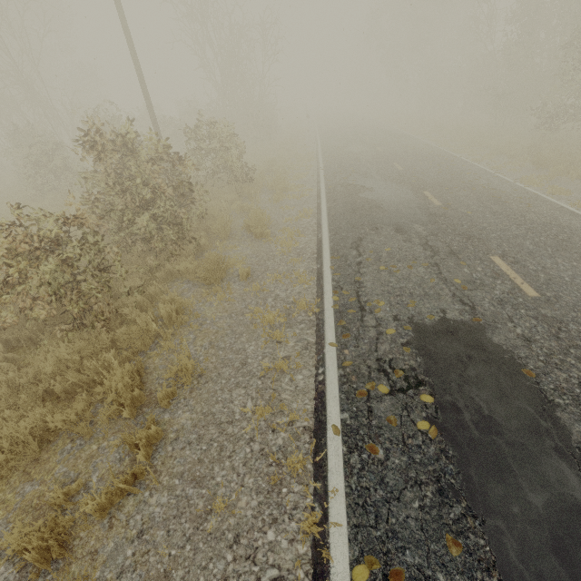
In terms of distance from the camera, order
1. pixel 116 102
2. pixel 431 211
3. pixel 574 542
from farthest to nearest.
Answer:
pixel 116 102 → pixel 431 211 → pixel 574 542

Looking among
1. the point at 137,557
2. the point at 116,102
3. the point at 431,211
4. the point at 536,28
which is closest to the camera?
the point at 137,557

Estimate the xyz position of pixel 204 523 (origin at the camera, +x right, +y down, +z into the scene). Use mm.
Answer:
(-882, 2394, 2986)

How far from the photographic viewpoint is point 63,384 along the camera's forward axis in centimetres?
456

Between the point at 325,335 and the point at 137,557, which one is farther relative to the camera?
the point at 325,335

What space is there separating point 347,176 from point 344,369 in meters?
11.1

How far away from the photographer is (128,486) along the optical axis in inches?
121

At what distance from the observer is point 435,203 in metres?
9.36

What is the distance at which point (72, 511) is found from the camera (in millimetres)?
3162

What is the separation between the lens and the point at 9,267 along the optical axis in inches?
202

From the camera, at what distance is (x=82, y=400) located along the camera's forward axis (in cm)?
427

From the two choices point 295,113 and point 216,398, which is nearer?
point 216,398

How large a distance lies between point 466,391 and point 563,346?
1.80m

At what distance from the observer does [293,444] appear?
11.7 feet

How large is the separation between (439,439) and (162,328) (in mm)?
4880

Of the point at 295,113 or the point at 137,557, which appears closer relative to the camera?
the point at 137,557

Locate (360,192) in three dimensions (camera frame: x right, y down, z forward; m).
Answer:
(2.70, -3.77, 11.13)

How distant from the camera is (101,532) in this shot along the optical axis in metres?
2.98

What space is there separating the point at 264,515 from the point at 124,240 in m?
7.15

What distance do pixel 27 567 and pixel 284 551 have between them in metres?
2.48

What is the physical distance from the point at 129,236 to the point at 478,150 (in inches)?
758

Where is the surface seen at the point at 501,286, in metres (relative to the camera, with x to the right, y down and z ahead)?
(3.98, -0.08, 5.48)
